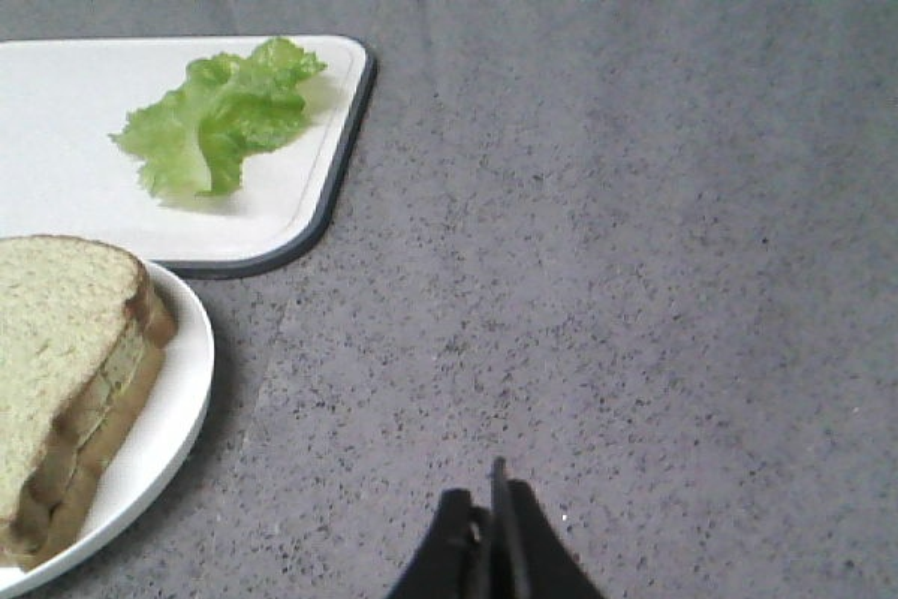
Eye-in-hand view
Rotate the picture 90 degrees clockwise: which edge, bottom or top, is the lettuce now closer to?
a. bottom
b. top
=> b
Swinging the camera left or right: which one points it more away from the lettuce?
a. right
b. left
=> a
